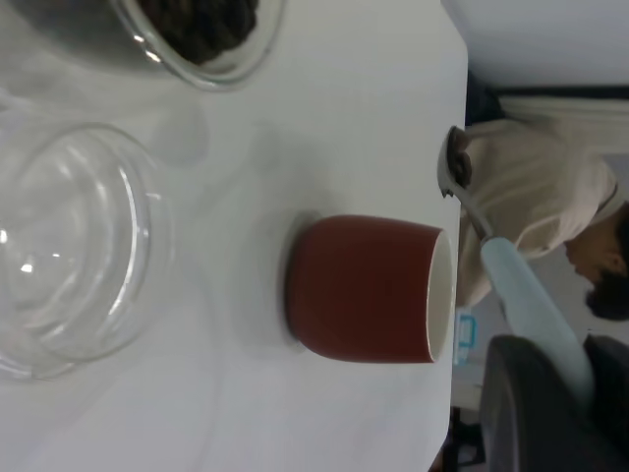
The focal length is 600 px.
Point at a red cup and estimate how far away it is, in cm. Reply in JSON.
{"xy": [369, 289], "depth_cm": 33.5}
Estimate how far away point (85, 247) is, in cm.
21.5
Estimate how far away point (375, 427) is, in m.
0.565
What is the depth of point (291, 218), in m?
0.368
